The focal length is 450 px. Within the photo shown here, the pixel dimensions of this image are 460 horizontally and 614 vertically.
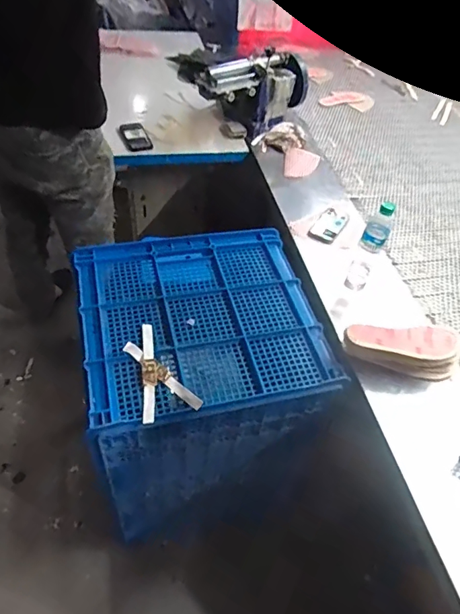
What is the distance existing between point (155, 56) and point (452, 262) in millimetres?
1600

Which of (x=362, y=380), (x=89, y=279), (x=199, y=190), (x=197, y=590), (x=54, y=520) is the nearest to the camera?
(x=362, y=380)

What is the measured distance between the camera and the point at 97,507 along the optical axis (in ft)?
4.796

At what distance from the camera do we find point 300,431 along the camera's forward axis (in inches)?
51.47

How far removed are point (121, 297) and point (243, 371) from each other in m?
0.346

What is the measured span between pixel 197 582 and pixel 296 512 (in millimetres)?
342

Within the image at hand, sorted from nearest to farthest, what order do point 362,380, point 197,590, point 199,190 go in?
point 362,380, point 197,590, point 199,190

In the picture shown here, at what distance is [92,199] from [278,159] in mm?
653

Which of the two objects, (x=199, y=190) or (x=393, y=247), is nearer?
(x=393, y=247)

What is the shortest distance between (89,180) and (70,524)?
1.069m

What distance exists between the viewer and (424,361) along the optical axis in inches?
37.75

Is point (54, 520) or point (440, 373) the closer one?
point (440, 373)

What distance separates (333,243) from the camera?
130.5cm

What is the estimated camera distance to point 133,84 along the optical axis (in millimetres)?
2049

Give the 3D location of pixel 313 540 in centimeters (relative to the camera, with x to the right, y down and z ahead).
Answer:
(23.8, 66.2, 129.0)

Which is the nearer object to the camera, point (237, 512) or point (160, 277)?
point (160, 277)

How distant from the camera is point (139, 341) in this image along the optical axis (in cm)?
99.2

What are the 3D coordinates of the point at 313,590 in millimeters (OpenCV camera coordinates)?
(232, 792, 1269)

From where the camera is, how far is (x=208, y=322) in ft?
3.417

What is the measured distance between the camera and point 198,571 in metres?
1.293

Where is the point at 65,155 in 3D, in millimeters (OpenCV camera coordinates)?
(-466, -428, 1286)

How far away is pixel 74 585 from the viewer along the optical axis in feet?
4.381

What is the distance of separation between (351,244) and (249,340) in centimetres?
48.2
